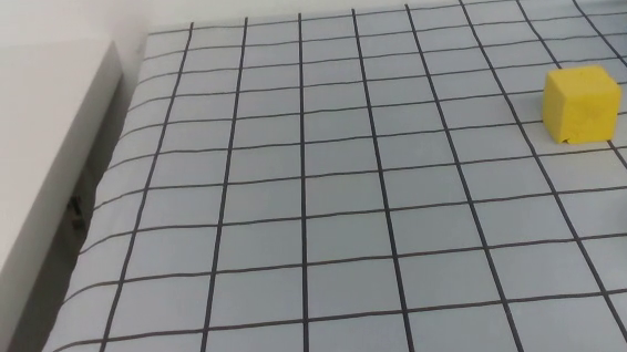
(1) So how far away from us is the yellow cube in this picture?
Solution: 44.2 centimetres
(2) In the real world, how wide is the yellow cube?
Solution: 5.0 centimetres
